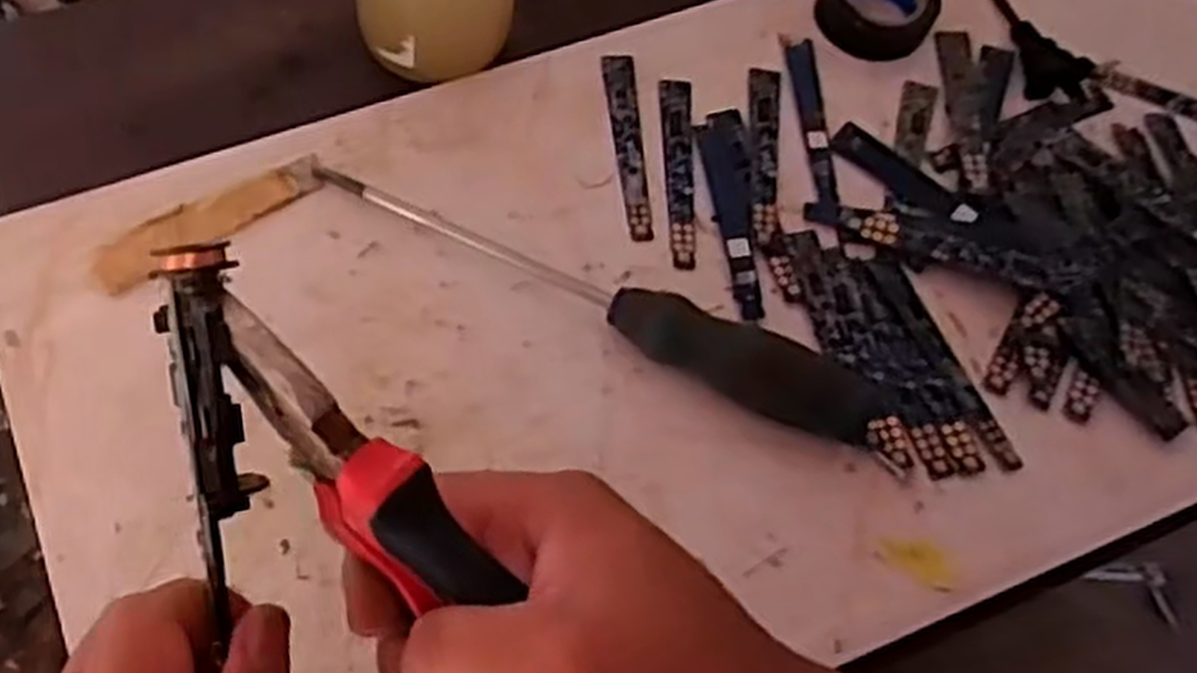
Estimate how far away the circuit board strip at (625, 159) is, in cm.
50.4
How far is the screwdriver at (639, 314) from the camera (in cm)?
45.3
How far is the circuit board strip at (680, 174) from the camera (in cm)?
50.0
